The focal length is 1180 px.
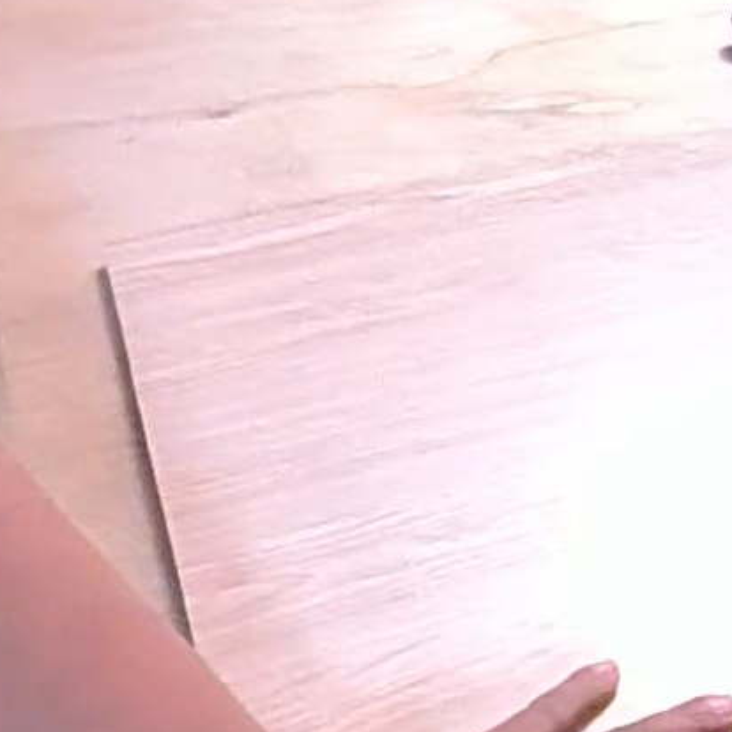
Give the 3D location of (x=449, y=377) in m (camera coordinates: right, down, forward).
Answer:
(0.045, 0.006, 0.637)

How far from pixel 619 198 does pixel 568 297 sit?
119 millimetres

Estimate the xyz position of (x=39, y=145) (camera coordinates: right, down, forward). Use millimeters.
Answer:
(-234, -158, 876)

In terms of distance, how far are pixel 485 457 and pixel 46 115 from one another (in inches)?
18.98

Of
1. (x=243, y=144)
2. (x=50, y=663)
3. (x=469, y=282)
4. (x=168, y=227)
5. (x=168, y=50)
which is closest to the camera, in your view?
(x=50, y=663)

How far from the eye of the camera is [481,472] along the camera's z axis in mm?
582

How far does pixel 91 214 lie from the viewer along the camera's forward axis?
793 millimetres

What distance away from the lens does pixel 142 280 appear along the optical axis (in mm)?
724

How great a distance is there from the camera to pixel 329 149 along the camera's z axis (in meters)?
0.836

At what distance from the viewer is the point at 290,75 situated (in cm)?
93.1

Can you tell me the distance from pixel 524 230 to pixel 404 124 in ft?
0.548

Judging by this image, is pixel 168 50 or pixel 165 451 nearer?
pixel 165 451

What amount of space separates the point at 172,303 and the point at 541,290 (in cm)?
21.5

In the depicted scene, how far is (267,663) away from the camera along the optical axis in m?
0.509

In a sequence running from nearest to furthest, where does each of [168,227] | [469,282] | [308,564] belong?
[308,564], [469,282], [168,227]

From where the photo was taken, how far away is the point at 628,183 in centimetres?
77.9

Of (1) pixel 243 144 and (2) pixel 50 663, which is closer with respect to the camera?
(2) pixel 50 663

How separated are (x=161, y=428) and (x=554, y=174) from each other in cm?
33.0

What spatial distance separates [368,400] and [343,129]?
0.973 feet

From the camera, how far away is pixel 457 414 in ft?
2.020

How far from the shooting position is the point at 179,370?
25.71 inches

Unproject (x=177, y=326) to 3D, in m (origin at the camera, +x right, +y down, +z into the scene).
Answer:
(-0.107, -0.022, 0.685)

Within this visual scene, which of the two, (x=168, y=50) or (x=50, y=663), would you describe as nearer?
(x=50, y=663)
